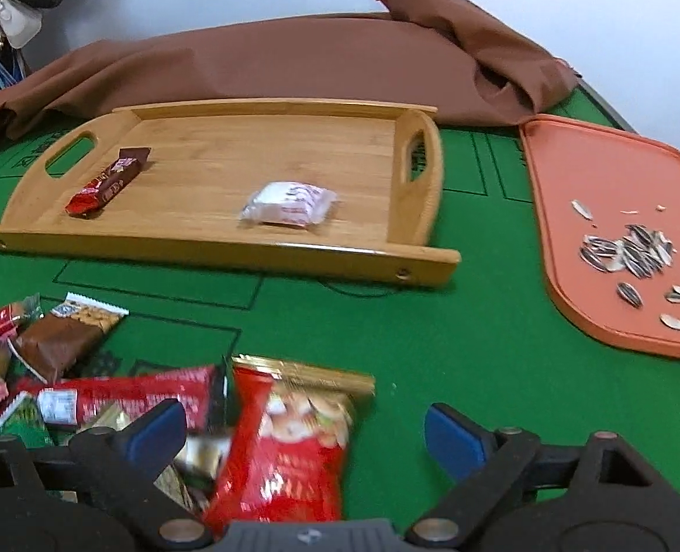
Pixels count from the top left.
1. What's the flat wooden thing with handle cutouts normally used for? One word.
Carrying
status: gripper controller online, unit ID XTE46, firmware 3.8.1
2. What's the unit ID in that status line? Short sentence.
The unit ID is XTE46.
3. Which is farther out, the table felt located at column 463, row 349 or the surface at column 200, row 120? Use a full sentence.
Comparing the table felt located at column 463, row 349 with the surface at column 200, row 120, the object at greater depth is the surface at column 200, row 120.
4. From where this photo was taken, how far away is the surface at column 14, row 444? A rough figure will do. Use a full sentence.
The camera sees the surface at column 14, row 444 at a depth of 7 cm.
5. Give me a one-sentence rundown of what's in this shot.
A gripper is over a green table holding a wooden tray, an orange tray with seeds on it, and a bunch of packaged snacks, with brown fabric at the back.
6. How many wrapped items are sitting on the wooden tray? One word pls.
Two
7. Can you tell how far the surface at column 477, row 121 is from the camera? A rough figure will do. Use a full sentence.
The surface at column 477, row 121 is at a depth of 44 cm.
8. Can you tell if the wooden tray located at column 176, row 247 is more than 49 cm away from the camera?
Nope.
